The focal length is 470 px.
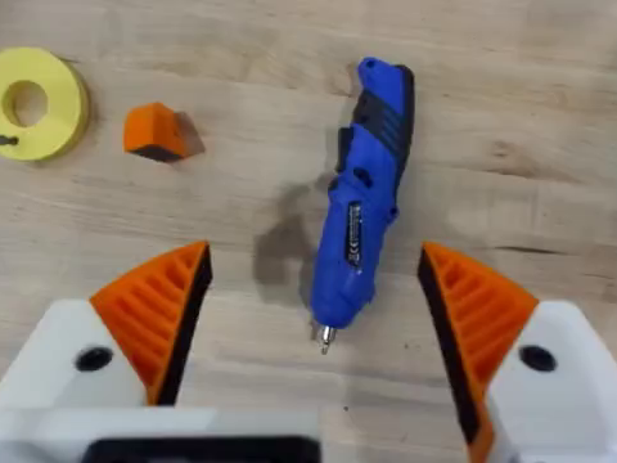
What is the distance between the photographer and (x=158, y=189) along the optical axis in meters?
0.39

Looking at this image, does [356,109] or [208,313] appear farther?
[208,313]

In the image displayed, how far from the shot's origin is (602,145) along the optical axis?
0.39 meters

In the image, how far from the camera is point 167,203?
0.39m

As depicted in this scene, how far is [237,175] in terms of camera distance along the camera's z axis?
386 mm

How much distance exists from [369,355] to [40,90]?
34.9 cm

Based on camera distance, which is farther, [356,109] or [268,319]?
[268,319]

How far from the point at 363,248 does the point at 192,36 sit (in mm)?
221

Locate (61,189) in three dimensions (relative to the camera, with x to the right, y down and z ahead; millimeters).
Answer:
(-205, -35, 386)

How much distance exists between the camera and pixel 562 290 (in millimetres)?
393

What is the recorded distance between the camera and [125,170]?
38.6cm

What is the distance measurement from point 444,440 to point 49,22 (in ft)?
1.56

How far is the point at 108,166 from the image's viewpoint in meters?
0.39

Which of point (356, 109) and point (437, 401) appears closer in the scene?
point (356, 109)

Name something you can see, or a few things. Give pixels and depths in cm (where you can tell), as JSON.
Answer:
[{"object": "yellow ring", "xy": [28, 104]}, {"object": "bright blue cylindrical screwdriver", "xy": [361, 199], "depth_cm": 34.6}]

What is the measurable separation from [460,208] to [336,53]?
16.3cm

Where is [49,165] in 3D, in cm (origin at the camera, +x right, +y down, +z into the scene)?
(-21.5, -5.5, 38.5)

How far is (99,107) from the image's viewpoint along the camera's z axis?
38.3cm
